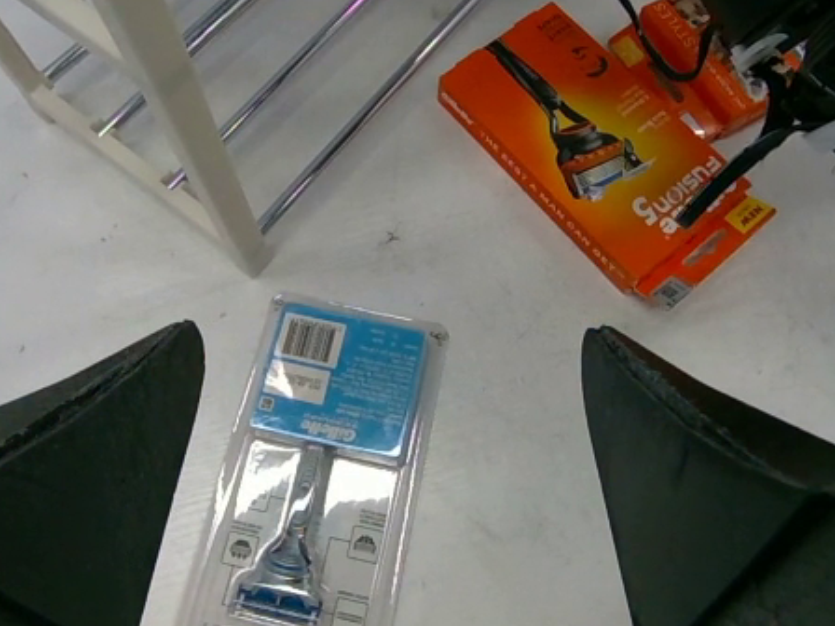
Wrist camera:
For a narrow frame that holds only half the photo, left or right, which half should go in so the orange pack located at (591, 142) is included?
=> right
Does the left half of the photo contain more or less of the orange pack located at (591, 142) than the right half?
=> less
